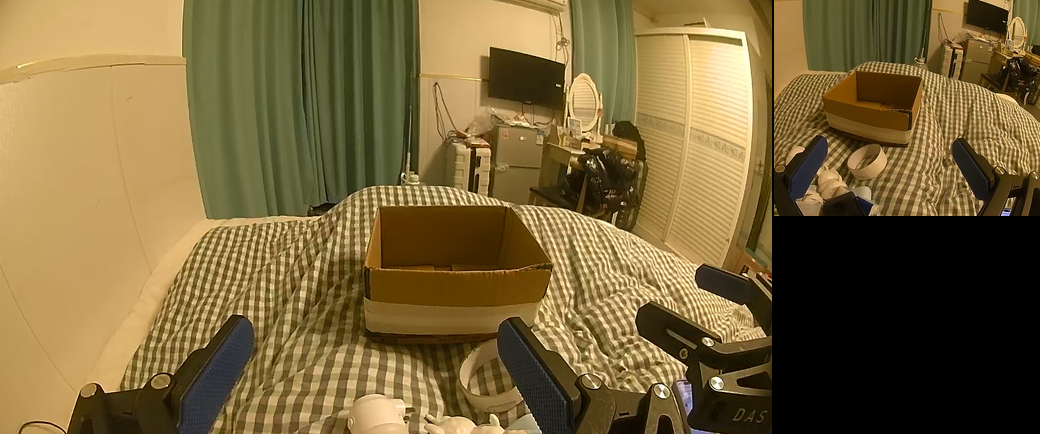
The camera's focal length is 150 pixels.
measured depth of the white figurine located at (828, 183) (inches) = 8.0
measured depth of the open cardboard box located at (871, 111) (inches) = 12.0
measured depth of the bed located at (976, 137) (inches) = 17.3
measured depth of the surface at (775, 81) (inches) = 23.8
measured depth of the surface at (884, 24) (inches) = 84.9
